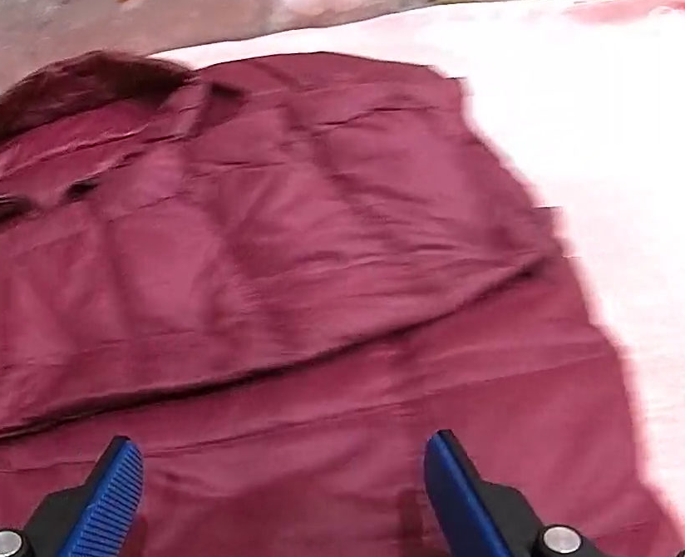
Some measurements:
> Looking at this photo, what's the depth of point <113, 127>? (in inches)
13.4 inches.
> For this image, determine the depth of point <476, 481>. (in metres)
I'd say 0.094 metres.
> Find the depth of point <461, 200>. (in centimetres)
About 22.0 centimetres from the camera.
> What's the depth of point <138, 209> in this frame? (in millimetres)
I'd say 249 millimetres.
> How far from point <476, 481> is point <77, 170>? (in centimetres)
Close to 32.5 centimetres.
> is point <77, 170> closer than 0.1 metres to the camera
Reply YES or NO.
NO
